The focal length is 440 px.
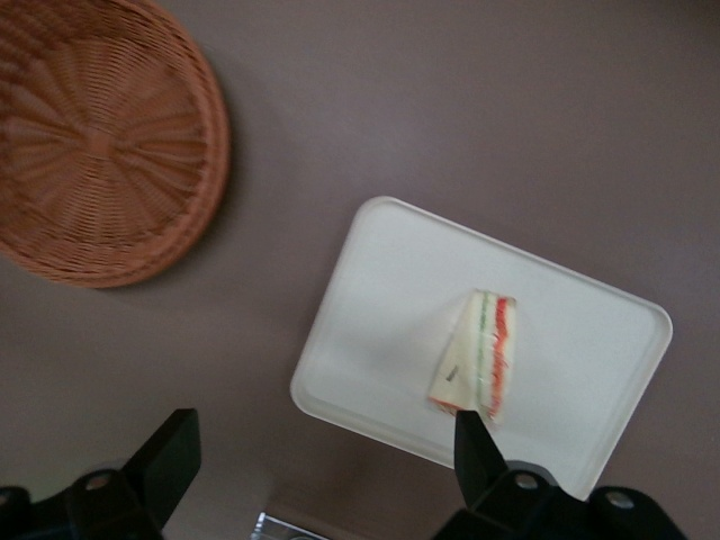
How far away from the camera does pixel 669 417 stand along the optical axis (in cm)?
50.9

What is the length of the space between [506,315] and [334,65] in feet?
1.082

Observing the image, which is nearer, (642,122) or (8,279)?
(642,122)

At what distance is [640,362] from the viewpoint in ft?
1.639

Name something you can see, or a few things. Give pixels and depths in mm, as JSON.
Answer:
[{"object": "basket", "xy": [96, 135], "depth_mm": 461}, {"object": "tray", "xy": [371, 336], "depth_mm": 502}, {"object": "sandwich", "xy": [480, 356], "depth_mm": 497}]

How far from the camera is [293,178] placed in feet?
1.572

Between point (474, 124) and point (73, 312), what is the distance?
1.644 ft

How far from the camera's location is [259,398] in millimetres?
516

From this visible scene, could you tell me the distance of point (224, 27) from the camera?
457mm

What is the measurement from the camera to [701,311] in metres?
0.491

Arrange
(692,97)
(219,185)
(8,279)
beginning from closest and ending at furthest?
(219,185)
(692,97)
(8,279)

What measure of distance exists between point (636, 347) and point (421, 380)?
24.9 centimetres

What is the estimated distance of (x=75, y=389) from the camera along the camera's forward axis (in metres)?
0.518

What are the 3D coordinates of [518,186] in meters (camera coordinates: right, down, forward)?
(0.170, -0.098, 0.476)

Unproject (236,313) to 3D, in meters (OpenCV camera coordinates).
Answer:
(-0.145, 0.043, 0.501)

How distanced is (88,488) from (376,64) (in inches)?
18.09

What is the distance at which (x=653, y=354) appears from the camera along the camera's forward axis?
0.498 meters

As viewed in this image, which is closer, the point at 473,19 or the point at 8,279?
the point at 473,19
